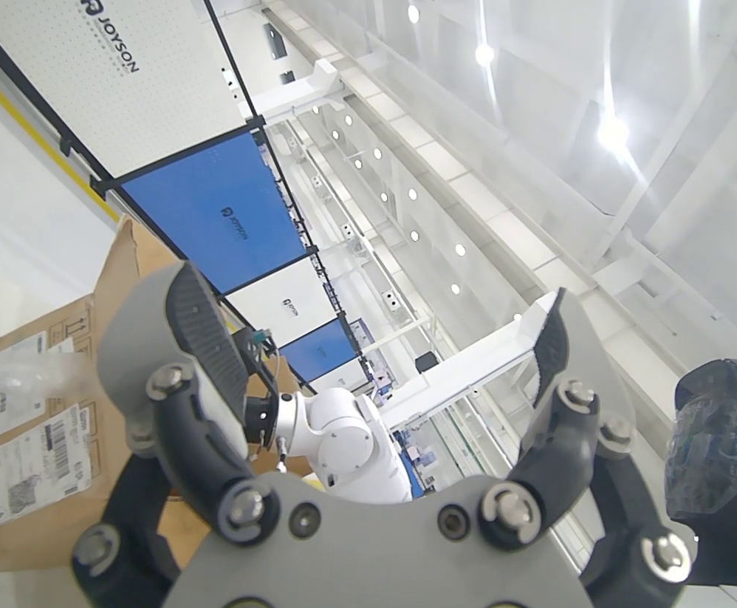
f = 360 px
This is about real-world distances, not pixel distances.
[INFO] the spot at pixel (21, 35)–the spot at pixel (216, 133) distance: 3.4 ft
[INFO] the spot at pixel (100, 173) distance from viewpoint: 7.2 ft
[INFO] the spot at pixel (4, 415) depth estimate: 1.2 ft
[INFO] distance from the spot at pixel (4, 415) to the spot at pixel (200, 244): 9.5 ft
